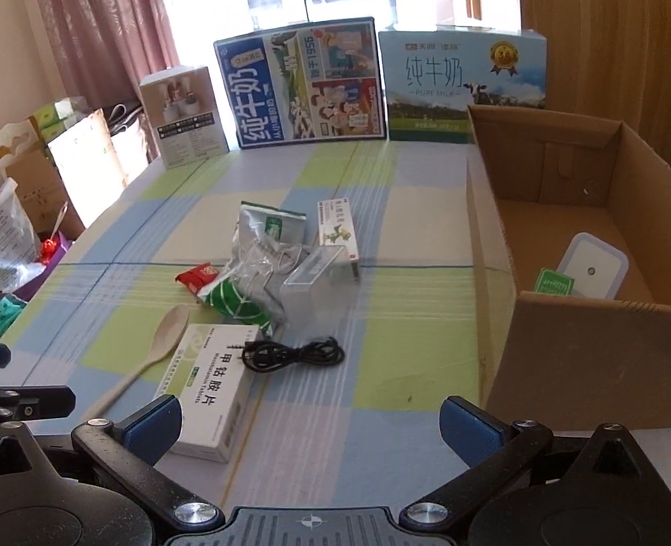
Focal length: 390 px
Q: Let me know the depth of pixel [121, 88]. In mm, please. Reply in plain English.
A: It's about 1531 millimeters away.
Q: how far between pixel [337, 202] and pixel [597, 151]
In mm, please. Reply in plain English.
A: About 344 millimeters, straight-line.
Q: What is the distance between the camera and pixel [336, 464]? In mm, please. Reply in plain English.
A: Around 255 millimeters.
Q: From the camera, how far is pixel [486, 525]? In mm, please. Reply in plain English.
A: 50 millimeters, roughly.
Q: Give me the depth of pixel [92, 29]. In mm, please. Reply in plain English.
A: 1350 millimeters.
